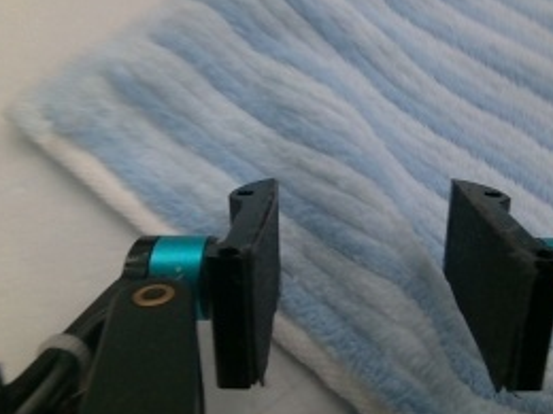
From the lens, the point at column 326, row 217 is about 101 millimetres away.
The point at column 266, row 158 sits 113 millimetres from the camera.
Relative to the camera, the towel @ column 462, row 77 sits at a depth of 146 millimetres.
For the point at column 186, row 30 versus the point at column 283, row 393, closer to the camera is the point at column 283, row 393.
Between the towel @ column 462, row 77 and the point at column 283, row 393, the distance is 112 millimetres.
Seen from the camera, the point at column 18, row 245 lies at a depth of 116 millimetres.
